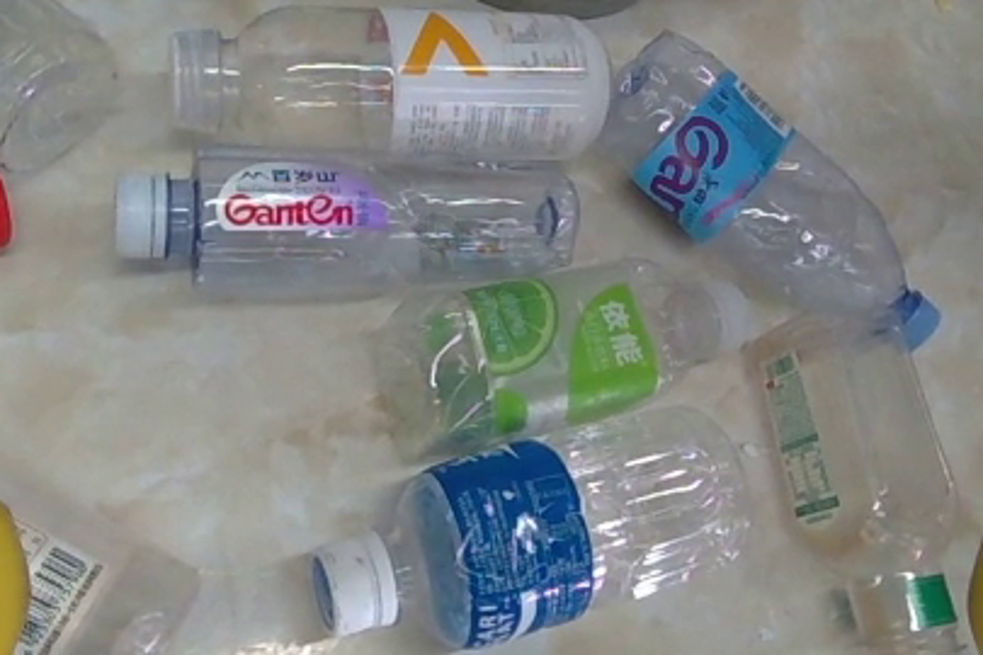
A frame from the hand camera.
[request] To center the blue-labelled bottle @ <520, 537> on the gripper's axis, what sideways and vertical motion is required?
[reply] 0.8 centimeters to the right, then 16.8 centimeters down
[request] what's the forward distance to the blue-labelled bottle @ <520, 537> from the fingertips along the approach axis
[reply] 17.0 centimeters
